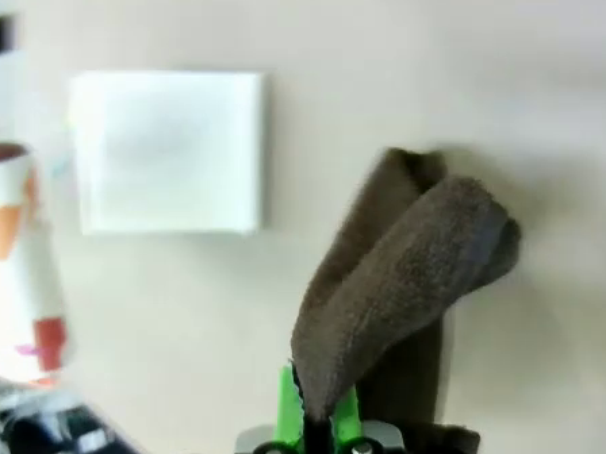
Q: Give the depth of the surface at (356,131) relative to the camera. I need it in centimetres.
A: 28.1 cm.
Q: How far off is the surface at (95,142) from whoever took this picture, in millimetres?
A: 307 mm.
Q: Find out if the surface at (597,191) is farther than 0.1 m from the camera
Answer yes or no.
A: Yes.
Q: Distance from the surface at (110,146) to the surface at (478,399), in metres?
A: 0.279 m.
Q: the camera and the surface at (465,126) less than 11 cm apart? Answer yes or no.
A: No.
